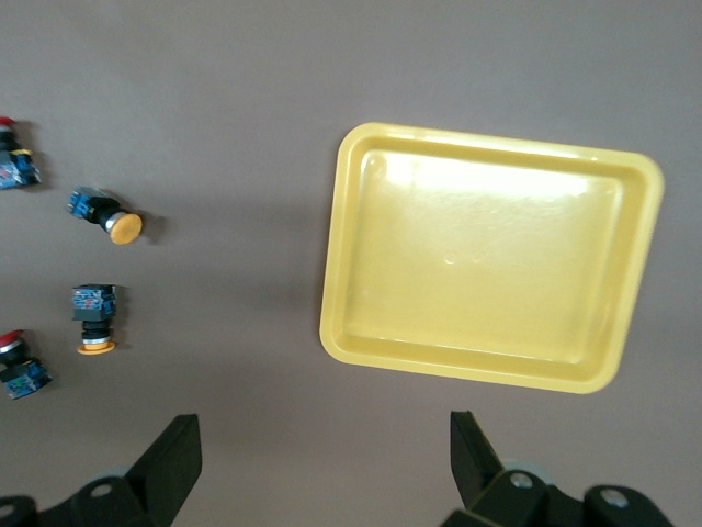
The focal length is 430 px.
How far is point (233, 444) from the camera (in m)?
0.540
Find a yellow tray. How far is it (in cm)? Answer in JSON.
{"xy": [490, 255], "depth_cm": 47.5}
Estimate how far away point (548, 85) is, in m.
0.438
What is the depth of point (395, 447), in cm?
52.5
